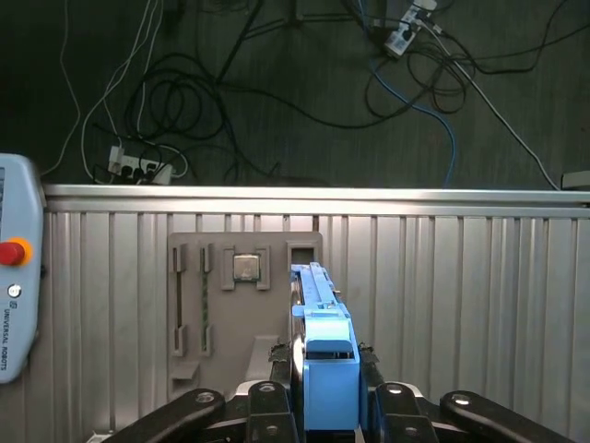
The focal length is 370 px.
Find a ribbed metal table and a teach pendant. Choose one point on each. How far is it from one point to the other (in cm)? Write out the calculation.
Ribbed metal table: at (442, 295), depth ≈ 50.1 cm
Teach pendant: at (14, 268), depth ≈ 45.8 cm
Offset across the image ≈ 56.2 cm
Depth offset = 50.1 - 45.8 = 4.3 cm
Straight-line distance = √(offset across the image² + depth offset²) = √(56.2² + 4.3²) = 56.4 cm
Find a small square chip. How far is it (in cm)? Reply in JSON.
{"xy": [244, 268], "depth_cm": 47.7}
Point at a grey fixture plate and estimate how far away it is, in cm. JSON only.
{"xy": [217, 315], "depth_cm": 49.0}
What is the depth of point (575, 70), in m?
1.320
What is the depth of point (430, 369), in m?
0.503
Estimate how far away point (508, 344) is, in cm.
50.3
